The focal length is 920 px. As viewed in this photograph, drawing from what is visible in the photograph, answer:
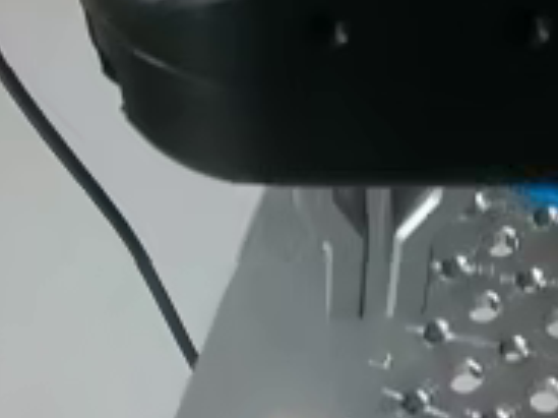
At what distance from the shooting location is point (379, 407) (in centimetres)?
23.4

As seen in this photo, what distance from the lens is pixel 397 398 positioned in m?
0.234

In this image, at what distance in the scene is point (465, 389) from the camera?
0.756 ft

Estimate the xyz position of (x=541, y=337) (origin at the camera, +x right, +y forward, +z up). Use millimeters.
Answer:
(67, 233, -33)

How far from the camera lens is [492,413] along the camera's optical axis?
226 millimetres

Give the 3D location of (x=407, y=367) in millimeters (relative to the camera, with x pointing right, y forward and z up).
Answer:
(33, 237, -41)

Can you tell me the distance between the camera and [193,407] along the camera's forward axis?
246 millimetres

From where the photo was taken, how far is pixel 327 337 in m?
0.247

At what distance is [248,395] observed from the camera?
0.802 ft

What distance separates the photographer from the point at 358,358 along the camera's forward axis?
0.794 feet

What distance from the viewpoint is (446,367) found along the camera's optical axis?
0.235 metres
